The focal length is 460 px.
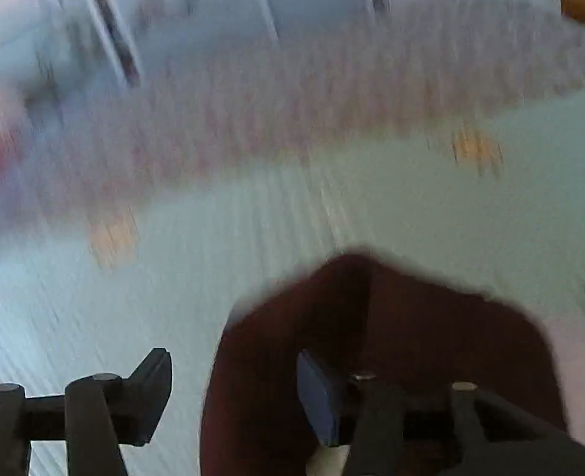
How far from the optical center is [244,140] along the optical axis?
812 mm

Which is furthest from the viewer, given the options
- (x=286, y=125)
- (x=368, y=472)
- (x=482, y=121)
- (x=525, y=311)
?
(x=286, y=125)

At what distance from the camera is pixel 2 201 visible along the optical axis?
920 millimetres

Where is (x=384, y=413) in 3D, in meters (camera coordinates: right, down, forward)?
(0.019, 0.035, 0.086)

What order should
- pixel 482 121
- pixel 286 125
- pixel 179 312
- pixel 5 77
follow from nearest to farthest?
1. pixel 179 312
2. pixel 482 121
3. pixel 286 125
4. pixel 5 77

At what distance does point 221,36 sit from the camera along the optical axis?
2026 mm

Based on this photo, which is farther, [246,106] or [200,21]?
[200,21]

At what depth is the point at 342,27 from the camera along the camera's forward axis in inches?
49.81

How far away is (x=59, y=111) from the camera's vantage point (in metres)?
1.370

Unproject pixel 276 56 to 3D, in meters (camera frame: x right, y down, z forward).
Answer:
(-0.033, -0.495, 1.170)

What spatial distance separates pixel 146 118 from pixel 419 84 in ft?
2.114

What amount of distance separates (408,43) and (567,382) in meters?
0.927

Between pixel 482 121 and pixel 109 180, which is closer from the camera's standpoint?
pixel 482 121

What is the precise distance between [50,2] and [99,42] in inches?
13.16

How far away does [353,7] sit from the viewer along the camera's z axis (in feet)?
6.687

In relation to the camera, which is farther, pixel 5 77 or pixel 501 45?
pixel 5 77

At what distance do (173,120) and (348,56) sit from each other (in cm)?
44.9

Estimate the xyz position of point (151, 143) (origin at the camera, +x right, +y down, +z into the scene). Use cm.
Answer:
(-29.4, -20.2, 91.2)

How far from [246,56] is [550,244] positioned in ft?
3.382

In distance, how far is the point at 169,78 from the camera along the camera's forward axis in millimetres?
1259

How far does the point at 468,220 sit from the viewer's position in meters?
0.515

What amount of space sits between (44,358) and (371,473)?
0.543 m

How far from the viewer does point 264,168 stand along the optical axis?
71.0 centimetres
